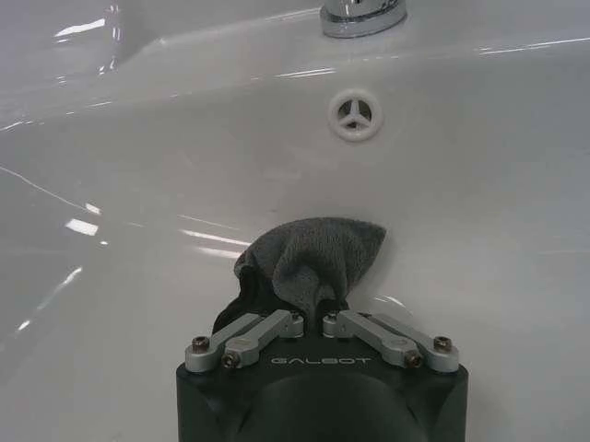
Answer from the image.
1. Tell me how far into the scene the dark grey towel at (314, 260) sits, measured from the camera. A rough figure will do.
Depth: 18 cm.
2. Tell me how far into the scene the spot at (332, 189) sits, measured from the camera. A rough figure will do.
Depth: 21 cm.
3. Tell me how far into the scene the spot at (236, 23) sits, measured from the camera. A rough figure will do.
Depth: 23 cm.
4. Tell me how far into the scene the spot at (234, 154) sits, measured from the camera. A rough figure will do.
Depth: 22 cm.
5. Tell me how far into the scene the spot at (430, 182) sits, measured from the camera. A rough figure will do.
Depth: 19 cm.
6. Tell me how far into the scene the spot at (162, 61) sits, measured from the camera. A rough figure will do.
Depth: 24 cm.
